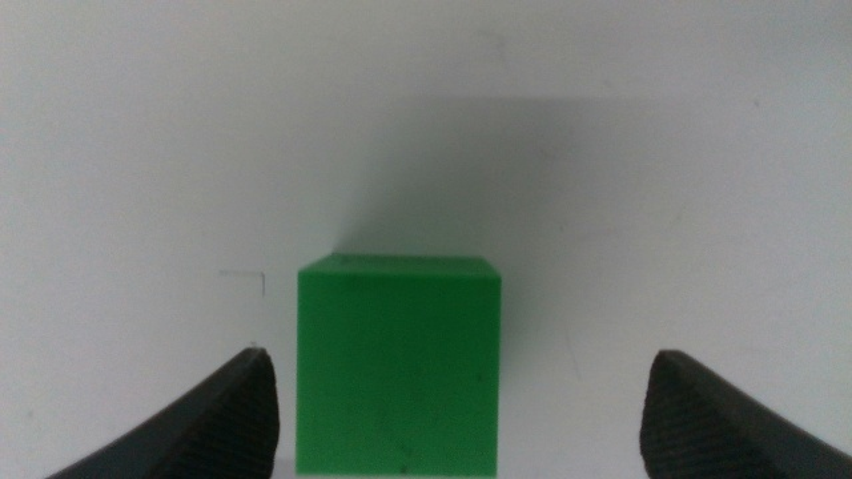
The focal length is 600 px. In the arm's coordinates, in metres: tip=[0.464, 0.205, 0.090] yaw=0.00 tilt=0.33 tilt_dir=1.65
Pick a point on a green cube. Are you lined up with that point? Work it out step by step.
Green cube: at (397, 367)
Where the gripper would land: (456, 364)
Gap right in the picture ≈ -0.015 m
Gap up in the picture ≈ -0.001 m
Picture right, in the arm's axes = (cos(yaw), sin(yaw)) = (cos(0.00), sin(0.00)) = (1.000, 0.000)
Picture up, in the arm's axes = (-sin(yaw), cos(yaw)) = (0.000, 1.000)
Move = gap right × picture right + gap up × picture up = -0.015 × (1.000, 0.000) + (-0.001) × (0.000, 1.000) = (-0.015, -0.001) m
New position = tip + move = (0.464, 0.205) + (-0.015, -0.001) = (0.449, 0.204) m
Length of the move = √((-0.015)² + (-0.001)²) = 0.015 m
Lined up (within 0.02 m)? 0.015 < 0.02, so yes
